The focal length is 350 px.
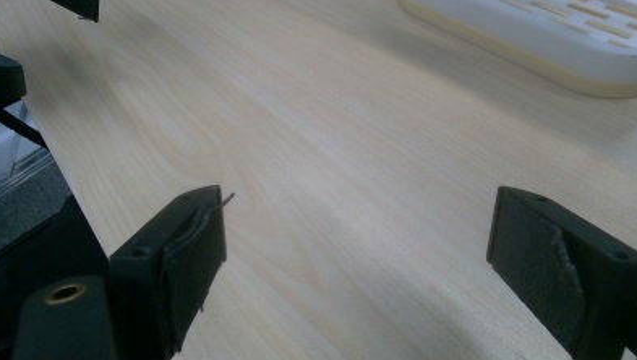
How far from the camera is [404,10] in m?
0.234

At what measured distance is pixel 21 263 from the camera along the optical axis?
0.288m

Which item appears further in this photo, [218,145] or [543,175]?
[218,145]

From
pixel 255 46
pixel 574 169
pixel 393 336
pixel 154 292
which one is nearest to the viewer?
pixel 154 292

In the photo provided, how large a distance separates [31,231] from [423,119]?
0.351 m

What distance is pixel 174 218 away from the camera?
7.7 cm

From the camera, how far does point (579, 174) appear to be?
0.150m

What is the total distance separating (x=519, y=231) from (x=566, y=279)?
0.053ft

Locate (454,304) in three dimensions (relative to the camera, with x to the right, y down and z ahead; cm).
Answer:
(5.1, 4.7, 13.1)

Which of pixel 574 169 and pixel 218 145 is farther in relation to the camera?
pixel 218 145

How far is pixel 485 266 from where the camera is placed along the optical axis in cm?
13.7

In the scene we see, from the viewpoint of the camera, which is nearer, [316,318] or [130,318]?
[130,318]

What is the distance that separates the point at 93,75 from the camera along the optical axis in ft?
0.840

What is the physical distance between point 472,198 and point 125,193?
0.176m

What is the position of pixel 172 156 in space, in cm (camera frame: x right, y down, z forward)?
(-8.2, -1.3, 19.8)

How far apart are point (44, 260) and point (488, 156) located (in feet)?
1.087

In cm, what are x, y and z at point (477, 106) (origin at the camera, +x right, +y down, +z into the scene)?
(8.2, -3.8, 17.9)

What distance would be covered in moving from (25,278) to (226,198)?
222 mm

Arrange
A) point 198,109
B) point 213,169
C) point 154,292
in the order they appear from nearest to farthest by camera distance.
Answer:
point 154,292 < point 213,169 < point 198,109

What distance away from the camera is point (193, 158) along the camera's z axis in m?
0.195

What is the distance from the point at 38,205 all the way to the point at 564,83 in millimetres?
1263

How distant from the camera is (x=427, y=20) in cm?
22.1

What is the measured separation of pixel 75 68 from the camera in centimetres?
26.4
